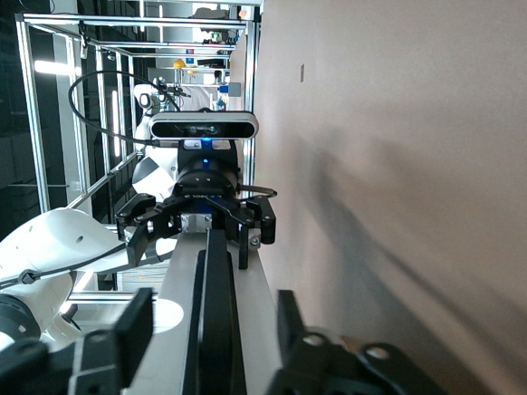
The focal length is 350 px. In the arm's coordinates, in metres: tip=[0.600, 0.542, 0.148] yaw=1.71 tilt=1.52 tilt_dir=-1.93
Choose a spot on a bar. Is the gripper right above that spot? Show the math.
Bar: at (219, 323)
Spot straight below the gripper: (515, 301)
Error right in the image ≈ -0.004 m
Error up in the image ≈ -0.008 m
Image right, in the arm's axes = (cos(yaw), sin(yaw)) = (cos(1.71), sin(1.71)) = (-0.139, 0.990)
Image up, in the arm's axes = (-sin(yaw), cos(yaw)) = (-0.990, -0.139)
Move = error right · image right + error up · image up = -0.004 · (-0.139, 0.990) + (-0.008) · (-0.990, -0.139) = (0.008, -0.003) m
Target = tip + move = (0.600, 0.542) + (0.008, -0.003) = (0.608, 0.539) m
Length of the move = √(0.008² + (-0.003)²) = 0.009 m
Lined up (within 0.02 m)? 0.009 < 0.02, so yes
